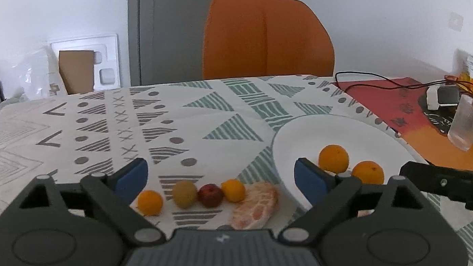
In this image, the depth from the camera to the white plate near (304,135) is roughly 31 cm.
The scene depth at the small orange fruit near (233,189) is 24 cm.
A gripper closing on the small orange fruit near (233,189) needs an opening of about 2 cm.
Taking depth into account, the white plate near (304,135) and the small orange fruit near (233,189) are 13 cm apart.
